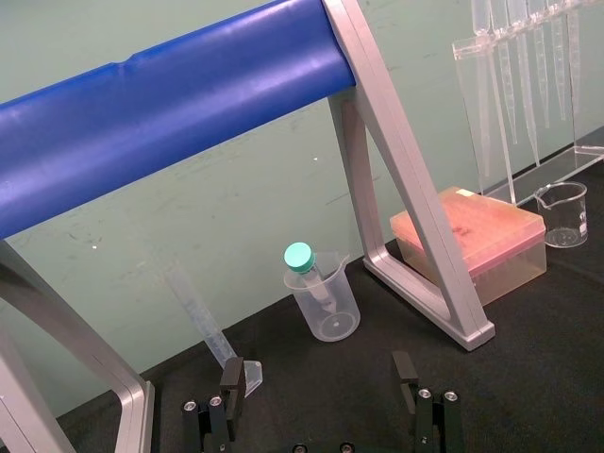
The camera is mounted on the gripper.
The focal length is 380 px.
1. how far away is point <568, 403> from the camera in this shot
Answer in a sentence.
Point <568, 403> sits 210 millimeters from the camera.
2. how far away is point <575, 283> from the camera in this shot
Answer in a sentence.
Point <575, 283> sits 278 millimeters from the camera.
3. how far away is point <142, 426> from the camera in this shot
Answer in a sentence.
Point <142, 426> sits 334 millimeters from the camera.
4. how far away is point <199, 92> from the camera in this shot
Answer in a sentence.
Point <199, 92> sits 237 millimeters from the camera.
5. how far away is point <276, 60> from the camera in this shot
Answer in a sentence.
Point <276, 60> sits 242 millimeters from the camera.
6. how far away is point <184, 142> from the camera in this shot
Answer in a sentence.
Point <184, 142> sits 240 millimeters from the camera.
